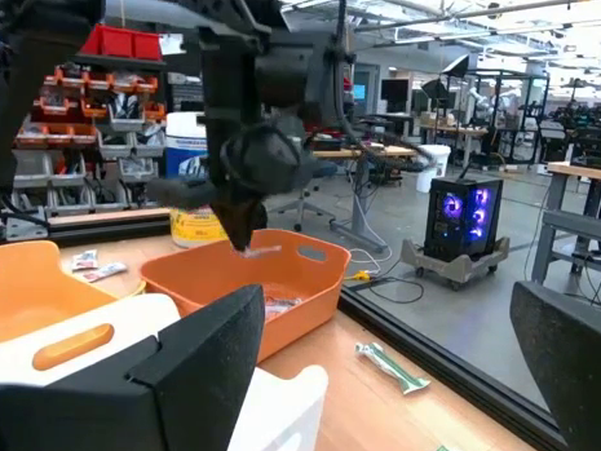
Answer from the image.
> Compared with pixel 504,167, is pixel 85,286 closer to the camera?
Yes.
> Compared with pixel 458,330, is pixel 443,114 closer to the camera?
No.
> Compared with pixel 524,407, is pixel 469,105 closer to the camera?
No.
